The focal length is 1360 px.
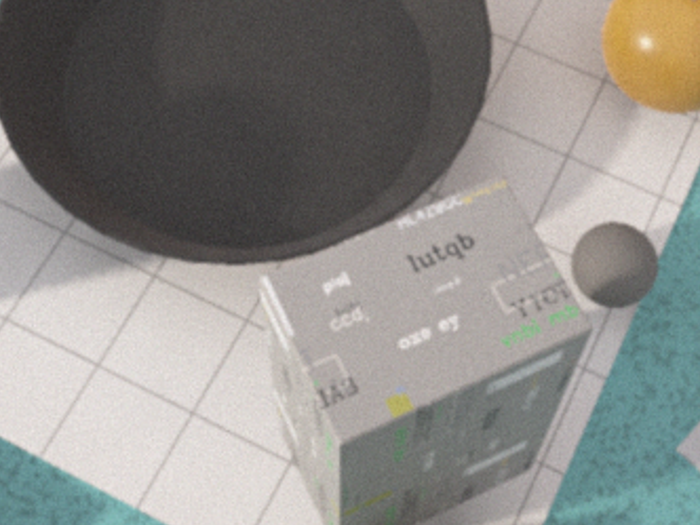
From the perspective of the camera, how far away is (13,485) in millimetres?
604

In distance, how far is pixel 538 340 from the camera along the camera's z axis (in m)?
0.448

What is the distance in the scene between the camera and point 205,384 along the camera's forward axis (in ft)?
2.036

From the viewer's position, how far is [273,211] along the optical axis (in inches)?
25.66
